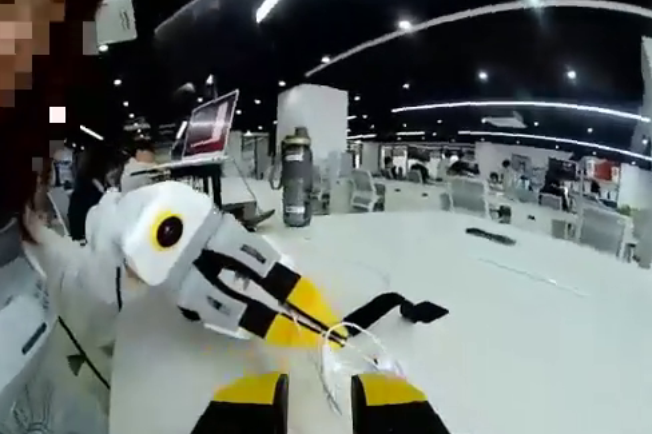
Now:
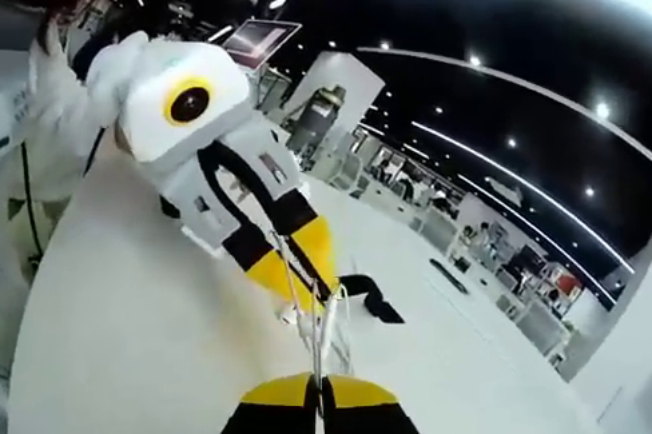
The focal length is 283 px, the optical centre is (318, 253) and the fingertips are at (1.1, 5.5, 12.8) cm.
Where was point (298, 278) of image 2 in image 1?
[310, 330]
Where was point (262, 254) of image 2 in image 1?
[270, 321]
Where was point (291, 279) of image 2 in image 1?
[309, 336]
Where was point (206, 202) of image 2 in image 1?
[215, 298]
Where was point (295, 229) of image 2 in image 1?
[288, 293]
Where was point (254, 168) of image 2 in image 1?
[240, 259]
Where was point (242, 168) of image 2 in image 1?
[232, 263]
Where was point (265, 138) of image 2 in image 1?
[239, 232]
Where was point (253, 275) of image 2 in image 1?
[271, 340]
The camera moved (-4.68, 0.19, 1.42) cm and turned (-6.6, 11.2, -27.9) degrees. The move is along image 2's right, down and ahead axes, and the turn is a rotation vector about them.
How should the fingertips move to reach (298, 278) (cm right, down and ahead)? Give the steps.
Match in image 1: (310, 330)
Lens distortion: small
Corrected for the turn = (310, 330) rotated by (6.6, -11.2, 27.9) degrees = (228, 273)
Parallax in x = 228 − 298 = -70 px
Pixels from centre = 228 − 318 = -90 px
Depth = (focal length × move right − pixels from centre × move ahead) / parallax = (283 × (-4.68) − (-90) × 1.42) / (-70) = (-1324.44 − (-127.8)) / (-70) = -1196.64 / (-70) = 17.1 cm
Right of the camera = (x − centre x) × depth / focal length = (298 − 318) × 17.1 / 283 = -1.2 cm
Down from the camera = (y − centre y) × depth / focal length = (278 − 253) × 17.1 / 283 = 1.5 cm
Offset = (right, down, depth) − fingertips = (-1.2, 1.5, 17.1) − (1.1, 5.5, 12.8) = (-2.3, -4.0, 4.3) cm
Is that point where the fingertips would close? no
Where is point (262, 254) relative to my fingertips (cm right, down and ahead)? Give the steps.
Match in image 1: (270, 321)
Lens distortion: small
Corrected for the turn = (270, 321) rotated by (6.6, -11.2, 27.9) degrees = (193, 246)
Parallax in x = 193 − 262 = -69 px
Pixels from centre = 193 − 318 = -125 px
Depth = (focal length × move right − pixels from centre × move ahead) / parallax = (283 × (-4.68) − (-125) × 1.42) / (-69) = (-1324.44 − (-177.5)) / (-69) = -1146.94 / (-69) = 16.6 cm
Right of the camera = (x − centre x) × depth / focal length = (262 − 318) × 16.6 / 283 = -3.3 cm
Down from the camera = (y − centre y) × depth / focal length = (254 − 253) × 16.6 / 283 = 0.1 cm
Offset = (right, down, depth) − fingertips = (-3.3, 0.1, 16.6) − (1.1, 5.5, 12.8) = (-4.4, -5.4, 3.8) cm
Is that point where the fingertips would close? no
